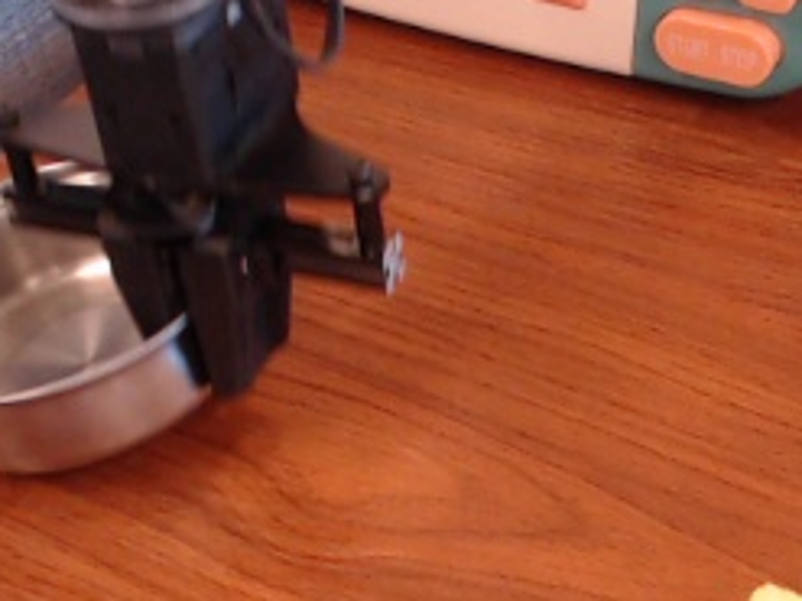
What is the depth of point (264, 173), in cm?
44.5
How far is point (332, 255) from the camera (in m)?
0.46
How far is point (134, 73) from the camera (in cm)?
43.1
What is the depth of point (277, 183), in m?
0.44
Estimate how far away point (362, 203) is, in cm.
44.5
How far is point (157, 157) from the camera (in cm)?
44.6
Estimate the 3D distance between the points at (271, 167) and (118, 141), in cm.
3.5
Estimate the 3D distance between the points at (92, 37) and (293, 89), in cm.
5.6
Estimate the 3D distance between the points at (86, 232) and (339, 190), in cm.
7.8
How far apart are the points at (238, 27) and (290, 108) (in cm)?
2.7
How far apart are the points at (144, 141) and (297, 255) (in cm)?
4.3
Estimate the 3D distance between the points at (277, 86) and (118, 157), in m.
0.04
